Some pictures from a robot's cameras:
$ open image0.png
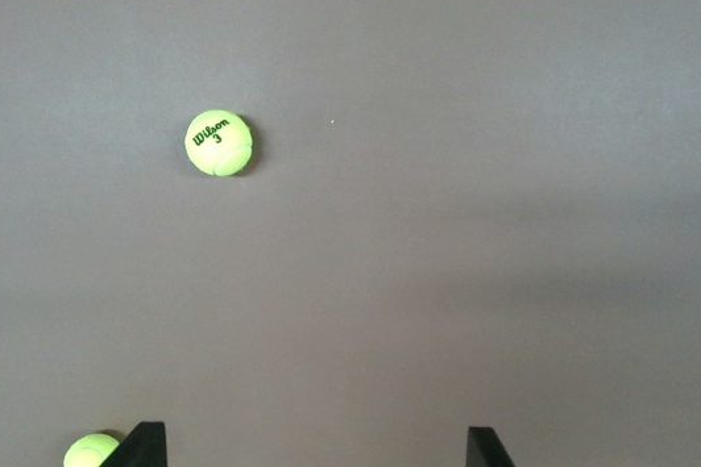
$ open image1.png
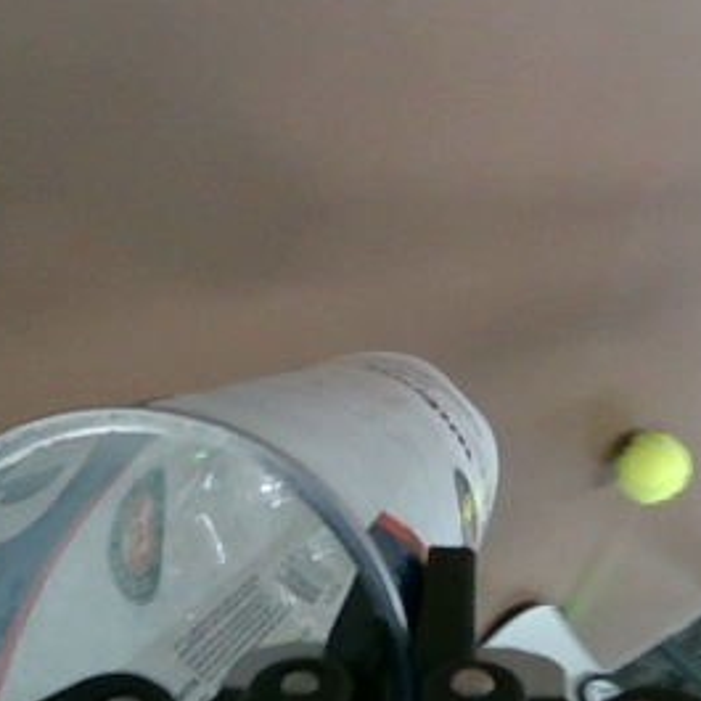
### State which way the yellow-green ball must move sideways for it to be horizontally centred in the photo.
Left.

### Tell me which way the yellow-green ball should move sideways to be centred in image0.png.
Right.

